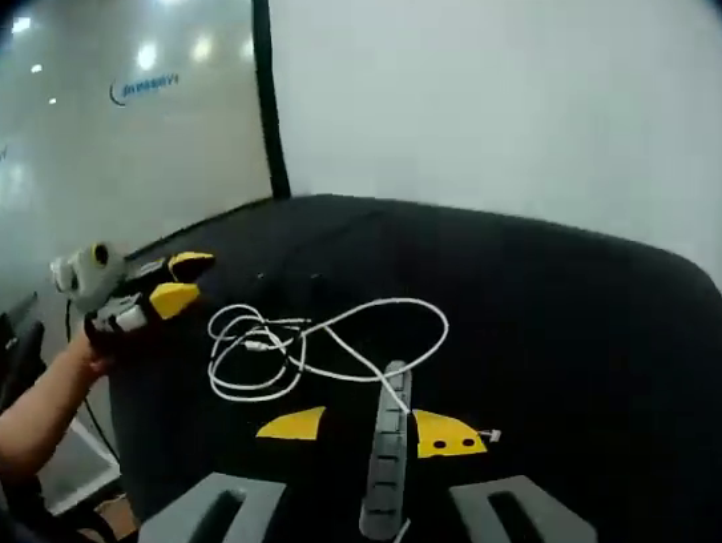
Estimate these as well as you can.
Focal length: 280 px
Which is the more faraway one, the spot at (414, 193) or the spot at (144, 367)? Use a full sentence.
Between the spot at (414, 193) and the spot at (144, 367), the greater distance from the camera belongs to the spot at (414, 193).
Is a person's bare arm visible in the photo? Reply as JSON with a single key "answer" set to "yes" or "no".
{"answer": "yes"}
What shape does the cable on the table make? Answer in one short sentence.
It lies in loose, overlapping loops.
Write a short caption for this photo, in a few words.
Gripper above a white cable on a black table
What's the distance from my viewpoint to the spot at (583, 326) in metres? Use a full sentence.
The camera sees the spot at (583, 326) at a depth of 0.199 meters.
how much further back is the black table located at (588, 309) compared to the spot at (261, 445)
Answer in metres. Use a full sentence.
The depth of the black table located at (588, 309) exceeds that of the spot at (261, 445) by 0.144 meters.
